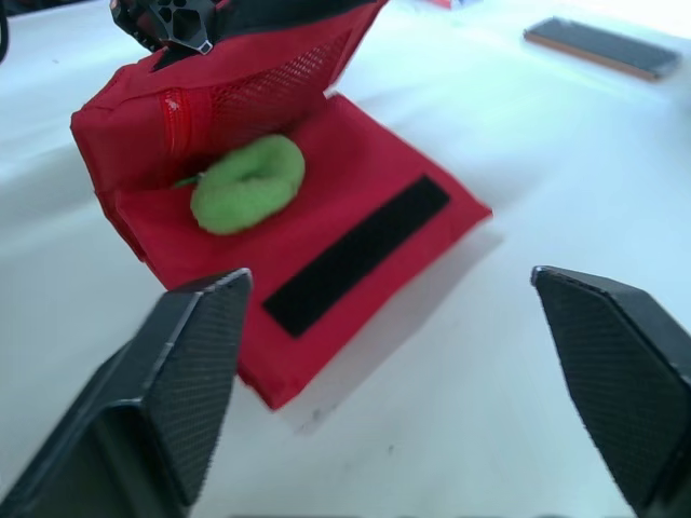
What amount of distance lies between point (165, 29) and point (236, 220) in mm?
91

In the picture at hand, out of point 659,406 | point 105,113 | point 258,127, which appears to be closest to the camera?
point 659,406

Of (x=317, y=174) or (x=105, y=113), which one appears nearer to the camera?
(x=105, y=113)

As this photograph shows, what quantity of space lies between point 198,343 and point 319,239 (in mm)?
152

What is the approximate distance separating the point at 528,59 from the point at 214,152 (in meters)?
0.370

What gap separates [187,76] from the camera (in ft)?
0.572

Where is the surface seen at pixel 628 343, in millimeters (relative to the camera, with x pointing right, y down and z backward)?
(46, 14, -68)

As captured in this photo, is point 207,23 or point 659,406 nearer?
point 659,406

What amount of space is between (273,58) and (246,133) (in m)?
0.052

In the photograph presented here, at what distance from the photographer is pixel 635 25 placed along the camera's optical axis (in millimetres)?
468

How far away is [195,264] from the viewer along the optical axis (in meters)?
0.210

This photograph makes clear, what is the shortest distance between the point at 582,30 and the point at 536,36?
53 mm

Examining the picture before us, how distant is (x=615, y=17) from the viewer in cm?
48.3

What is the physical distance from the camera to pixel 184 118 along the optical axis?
183mm

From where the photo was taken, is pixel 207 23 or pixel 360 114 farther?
pixel 360 114

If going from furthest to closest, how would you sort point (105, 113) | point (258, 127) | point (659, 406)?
1. point (258, 127)
2. point (105, 113)
3. point (659, 406)

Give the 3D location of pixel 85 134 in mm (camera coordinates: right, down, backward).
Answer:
(-109, -52, -173)

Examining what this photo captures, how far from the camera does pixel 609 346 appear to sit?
7.3cm

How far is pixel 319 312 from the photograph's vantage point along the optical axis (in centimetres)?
19.9

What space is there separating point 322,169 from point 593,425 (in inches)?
7.87

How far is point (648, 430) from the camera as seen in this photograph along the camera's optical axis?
64mm

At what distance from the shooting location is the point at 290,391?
0.600 ft

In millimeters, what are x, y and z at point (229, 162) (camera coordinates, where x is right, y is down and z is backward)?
(-64, -52, -227)
